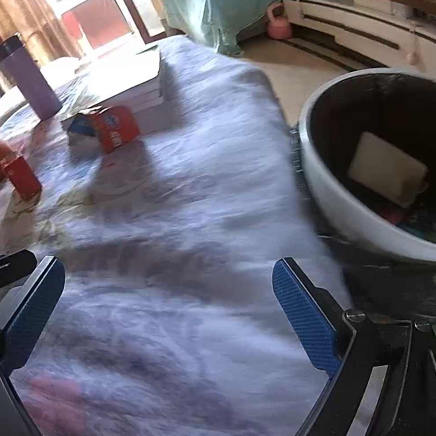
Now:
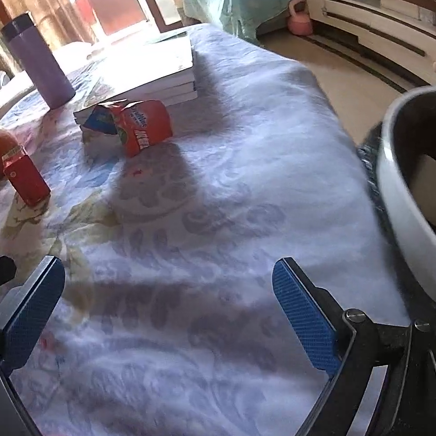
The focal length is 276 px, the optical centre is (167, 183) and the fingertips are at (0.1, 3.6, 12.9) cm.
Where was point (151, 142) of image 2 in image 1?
[124, 141]
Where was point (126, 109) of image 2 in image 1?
[101, 114]
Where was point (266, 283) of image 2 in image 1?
[201, 232]
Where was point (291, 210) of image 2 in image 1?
[222, 178]
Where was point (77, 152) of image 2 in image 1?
[65, 154]
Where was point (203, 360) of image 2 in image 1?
[155, 296]
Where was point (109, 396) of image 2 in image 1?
[84, 333]
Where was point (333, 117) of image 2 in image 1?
[272, 107]
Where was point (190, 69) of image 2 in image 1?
[157, 78]
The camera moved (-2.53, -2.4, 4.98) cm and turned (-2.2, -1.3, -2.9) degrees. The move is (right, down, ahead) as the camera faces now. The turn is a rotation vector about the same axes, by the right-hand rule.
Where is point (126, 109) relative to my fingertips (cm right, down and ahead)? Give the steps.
Match in image 1: (101, 114)
Lens distortion: too large to triangulate
Depth ≈ 23.0 cm
Right of the camera ≈ -3.6 cm
Down from the camera ≈ -6.4 cm
Offset = (right, down, depth) - fingertips = (-3.6, -6.4, 23.0) - (0.1, 3.6, 12.9) = (-3.7, -10.0, 10.1) cm
Between the fingers? no
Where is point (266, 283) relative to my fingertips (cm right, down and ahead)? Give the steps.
Match in image 1: (201, 232)
Lens distortion: too large to triangulate
Depth ≈ 12.5 cm
Right of the camera ≈ 4.9 cm
Down from the camera ≈ 5.0 cm
Offset = (right, down, depth) - fingertips = (4.9, 5.0, 12.5) - (0.1, 3.6, 12.9) = (4.8, 1.4, -0.4) cm
Between the fingers? maybe
